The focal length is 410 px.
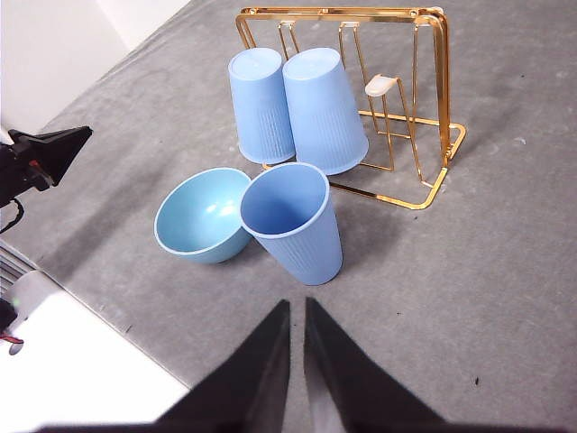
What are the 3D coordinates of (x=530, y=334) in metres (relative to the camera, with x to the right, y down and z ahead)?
(0.185, 0.094, 0.323)

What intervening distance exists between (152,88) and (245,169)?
0.356 meters

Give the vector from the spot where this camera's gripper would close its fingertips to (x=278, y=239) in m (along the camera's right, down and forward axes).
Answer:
(-0.015, -0.010, 0.202)

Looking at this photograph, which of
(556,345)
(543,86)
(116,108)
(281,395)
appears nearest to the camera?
(281,395)

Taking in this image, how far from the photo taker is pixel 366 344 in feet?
1.176

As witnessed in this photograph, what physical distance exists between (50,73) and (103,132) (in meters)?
0.232

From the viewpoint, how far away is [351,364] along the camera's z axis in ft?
0.272

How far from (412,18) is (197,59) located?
1.857ft

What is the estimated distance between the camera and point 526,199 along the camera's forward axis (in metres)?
0.394

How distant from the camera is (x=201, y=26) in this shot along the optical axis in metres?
0.891

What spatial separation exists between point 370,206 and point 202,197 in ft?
0.661

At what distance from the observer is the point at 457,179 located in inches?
17.12

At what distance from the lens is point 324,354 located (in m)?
0.087

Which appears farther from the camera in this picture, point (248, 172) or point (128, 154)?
point (128, 154)

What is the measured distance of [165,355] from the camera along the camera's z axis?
0.416 metres

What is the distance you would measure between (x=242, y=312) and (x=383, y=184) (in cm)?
21.0

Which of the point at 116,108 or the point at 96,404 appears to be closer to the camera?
the point at 96,404

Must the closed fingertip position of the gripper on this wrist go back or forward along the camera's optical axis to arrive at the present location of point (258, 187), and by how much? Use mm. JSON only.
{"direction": "forward", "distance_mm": 245}

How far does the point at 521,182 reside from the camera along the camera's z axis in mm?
407

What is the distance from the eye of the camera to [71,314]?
1.613ft

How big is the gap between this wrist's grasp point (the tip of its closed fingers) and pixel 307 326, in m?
0.019

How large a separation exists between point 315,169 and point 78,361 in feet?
1.103

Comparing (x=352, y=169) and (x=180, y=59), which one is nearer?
(x=352, y=169)

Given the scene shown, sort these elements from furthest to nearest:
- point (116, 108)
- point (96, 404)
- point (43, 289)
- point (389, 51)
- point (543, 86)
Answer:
point (116, 108) → point (389, 51) → point (43, 289) → point (543, 86) → point (96, 404)

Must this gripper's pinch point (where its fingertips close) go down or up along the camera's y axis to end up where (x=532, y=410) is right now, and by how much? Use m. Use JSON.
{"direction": "down", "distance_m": 0.111}

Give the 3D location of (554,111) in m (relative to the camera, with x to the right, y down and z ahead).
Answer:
(0.283, -0.114, 0.448)

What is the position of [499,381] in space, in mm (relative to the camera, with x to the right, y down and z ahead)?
(154, 126, 310)
